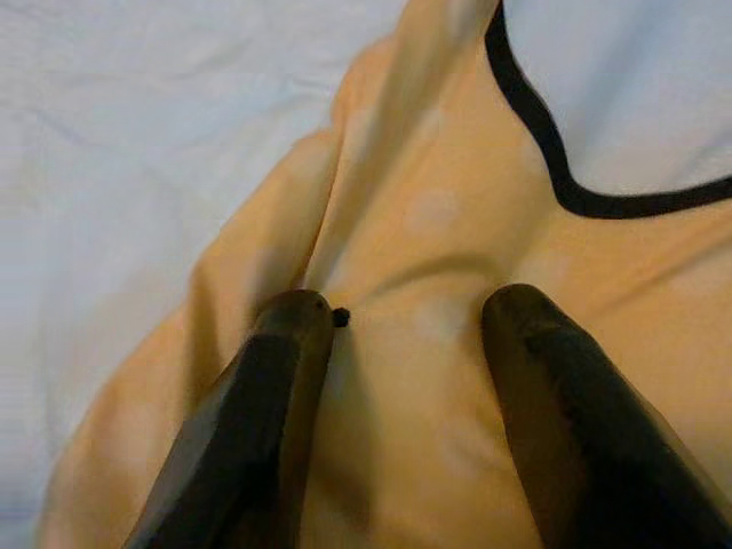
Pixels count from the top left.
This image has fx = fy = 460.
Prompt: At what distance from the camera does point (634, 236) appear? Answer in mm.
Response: approximately 100 mm

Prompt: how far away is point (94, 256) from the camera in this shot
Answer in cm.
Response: approximately 10.7 cm

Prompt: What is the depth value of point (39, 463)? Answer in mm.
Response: approximately 89 mm

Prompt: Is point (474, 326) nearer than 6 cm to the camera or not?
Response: no

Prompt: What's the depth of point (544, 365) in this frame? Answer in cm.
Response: approximately 7.1 cm

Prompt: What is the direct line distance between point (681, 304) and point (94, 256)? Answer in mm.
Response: approximately 129 mm

